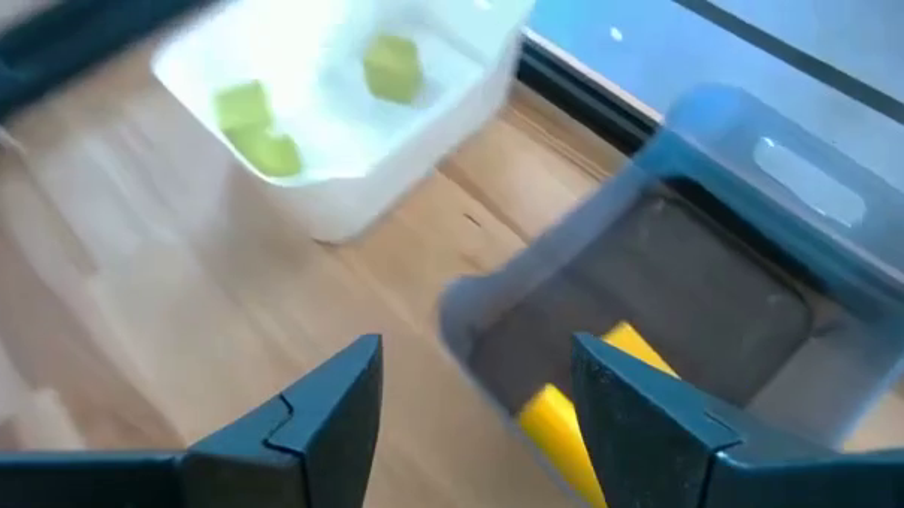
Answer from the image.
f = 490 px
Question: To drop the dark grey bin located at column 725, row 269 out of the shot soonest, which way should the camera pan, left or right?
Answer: Left

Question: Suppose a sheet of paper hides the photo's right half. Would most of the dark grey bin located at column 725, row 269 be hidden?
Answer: Yes

